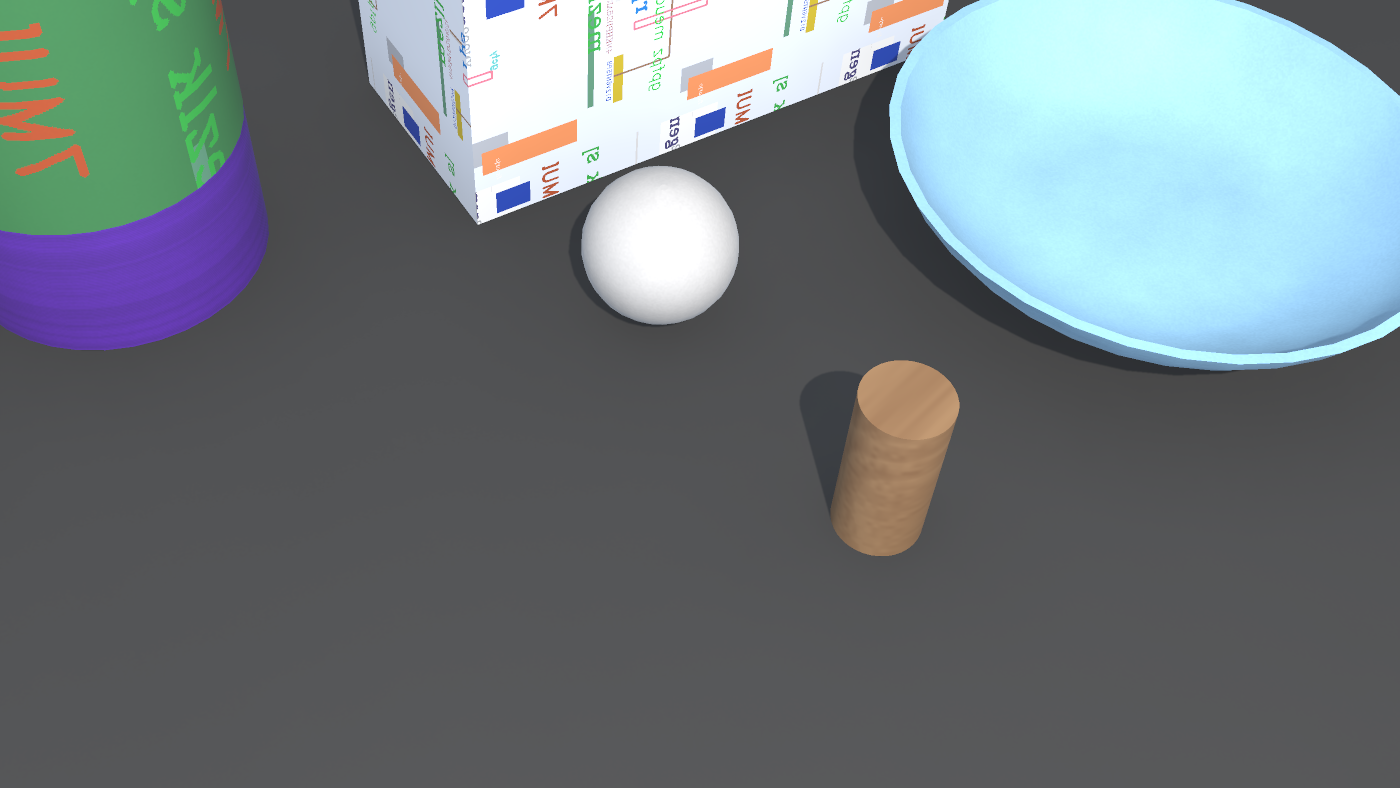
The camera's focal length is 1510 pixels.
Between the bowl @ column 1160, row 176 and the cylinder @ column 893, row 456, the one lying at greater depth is the bowl.
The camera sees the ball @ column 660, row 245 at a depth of 36 centimeters.
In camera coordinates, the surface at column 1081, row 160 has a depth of 44 centimeters.
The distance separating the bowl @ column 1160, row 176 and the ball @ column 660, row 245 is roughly 16 centimeters.
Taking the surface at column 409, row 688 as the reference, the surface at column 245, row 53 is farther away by 13 centimeters.
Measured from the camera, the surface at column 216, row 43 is 34 centimeters away.
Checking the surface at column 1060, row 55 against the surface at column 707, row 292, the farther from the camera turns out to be the surface at column 1060, row 55.
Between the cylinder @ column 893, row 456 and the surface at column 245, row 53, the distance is 25 centimeters.
